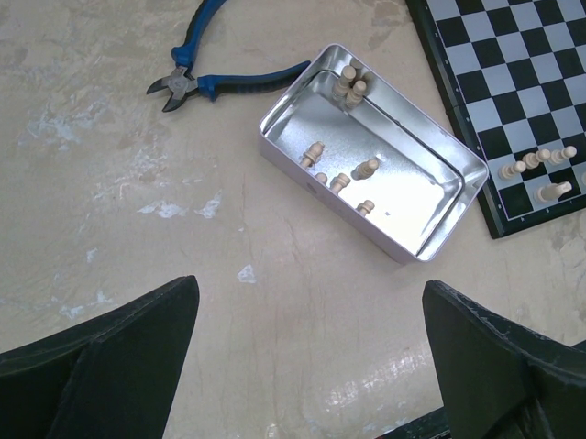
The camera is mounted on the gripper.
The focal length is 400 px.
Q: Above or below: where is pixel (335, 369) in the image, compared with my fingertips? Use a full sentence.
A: Pixel (335, 369) appears below the fingertips in the image.
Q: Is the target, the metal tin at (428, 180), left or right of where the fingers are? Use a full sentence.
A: To reach the metal tin at (428, 180), the hand has to go right.
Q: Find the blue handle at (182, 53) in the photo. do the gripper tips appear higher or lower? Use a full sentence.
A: In the photo, the gripper tips appear lower than the blue handle at (182, 53).
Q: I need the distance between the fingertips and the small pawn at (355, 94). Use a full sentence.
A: Right now, the small pawn at (355, 94) is 0.285 m from the gripper tips.
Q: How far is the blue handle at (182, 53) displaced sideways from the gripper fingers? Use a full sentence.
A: I need to move sideways to line up with the blue handle at (182, 53), and the move is 0.127 m to the left.
